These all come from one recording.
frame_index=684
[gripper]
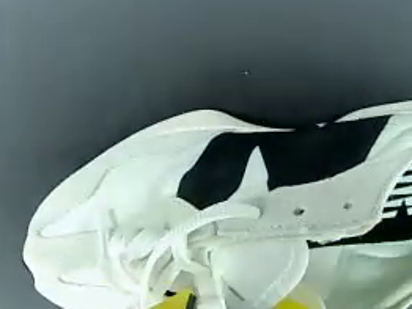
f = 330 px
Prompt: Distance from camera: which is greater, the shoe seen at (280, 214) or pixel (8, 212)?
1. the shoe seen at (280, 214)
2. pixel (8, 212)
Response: 2.

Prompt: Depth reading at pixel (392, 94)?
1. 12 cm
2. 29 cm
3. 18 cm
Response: 3.

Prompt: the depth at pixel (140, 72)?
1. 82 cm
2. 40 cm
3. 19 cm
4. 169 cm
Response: 3.

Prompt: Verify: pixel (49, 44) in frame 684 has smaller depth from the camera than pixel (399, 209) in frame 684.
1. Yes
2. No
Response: 2.

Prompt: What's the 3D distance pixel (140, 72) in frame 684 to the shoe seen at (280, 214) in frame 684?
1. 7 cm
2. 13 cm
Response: 2.

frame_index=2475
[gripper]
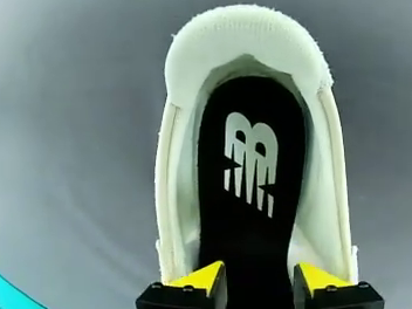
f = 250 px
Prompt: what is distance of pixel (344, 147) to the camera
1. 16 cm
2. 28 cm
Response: 1.

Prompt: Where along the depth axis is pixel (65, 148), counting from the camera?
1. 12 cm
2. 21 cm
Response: 2.

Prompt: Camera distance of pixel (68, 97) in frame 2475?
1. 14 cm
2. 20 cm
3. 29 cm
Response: 2.

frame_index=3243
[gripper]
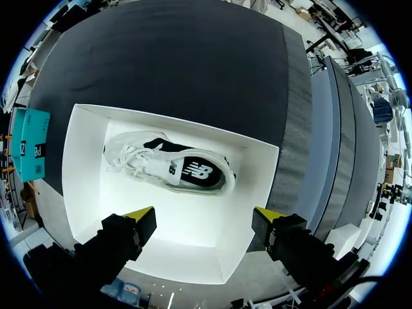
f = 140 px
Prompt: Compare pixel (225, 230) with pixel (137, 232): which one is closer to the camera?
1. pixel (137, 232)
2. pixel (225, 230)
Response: 1.

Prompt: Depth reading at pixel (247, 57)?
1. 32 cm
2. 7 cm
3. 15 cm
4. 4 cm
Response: 1.

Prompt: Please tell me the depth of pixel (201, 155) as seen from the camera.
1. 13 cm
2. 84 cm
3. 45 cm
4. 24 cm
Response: 4.

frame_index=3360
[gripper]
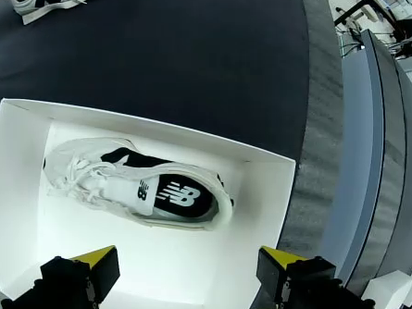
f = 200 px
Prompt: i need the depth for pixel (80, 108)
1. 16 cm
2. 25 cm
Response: 1.

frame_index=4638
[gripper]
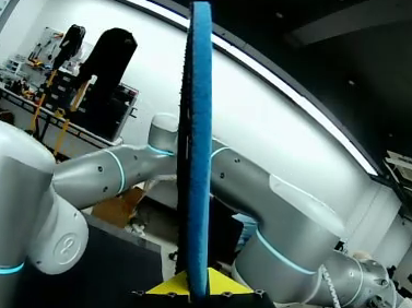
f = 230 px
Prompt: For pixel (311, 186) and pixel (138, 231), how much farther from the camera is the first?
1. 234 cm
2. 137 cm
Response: 2.

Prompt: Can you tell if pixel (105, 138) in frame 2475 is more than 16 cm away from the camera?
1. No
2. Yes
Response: 2.

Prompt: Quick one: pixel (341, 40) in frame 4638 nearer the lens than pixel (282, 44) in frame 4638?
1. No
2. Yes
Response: 2.

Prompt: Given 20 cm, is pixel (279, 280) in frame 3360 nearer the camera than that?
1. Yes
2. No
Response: 1.

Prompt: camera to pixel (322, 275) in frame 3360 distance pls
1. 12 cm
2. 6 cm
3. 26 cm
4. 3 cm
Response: 2.

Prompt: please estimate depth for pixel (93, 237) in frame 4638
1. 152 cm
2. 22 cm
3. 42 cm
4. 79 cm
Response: 4.

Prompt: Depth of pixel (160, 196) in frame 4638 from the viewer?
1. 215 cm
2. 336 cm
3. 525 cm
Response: 2.

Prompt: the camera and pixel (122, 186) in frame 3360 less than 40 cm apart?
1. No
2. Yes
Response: 2.

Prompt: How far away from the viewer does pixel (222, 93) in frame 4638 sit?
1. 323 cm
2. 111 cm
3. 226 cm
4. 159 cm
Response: 1.

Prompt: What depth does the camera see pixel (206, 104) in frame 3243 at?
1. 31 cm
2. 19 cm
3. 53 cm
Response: 1.

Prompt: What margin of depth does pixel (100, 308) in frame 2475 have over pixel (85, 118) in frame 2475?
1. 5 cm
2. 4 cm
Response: 2.

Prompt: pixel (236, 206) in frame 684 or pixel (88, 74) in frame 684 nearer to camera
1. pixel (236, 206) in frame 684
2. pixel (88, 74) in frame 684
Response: 1.

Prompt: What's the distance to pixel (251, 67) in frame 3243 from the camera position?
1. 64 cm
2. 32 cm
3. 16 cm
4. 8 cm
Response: 2.

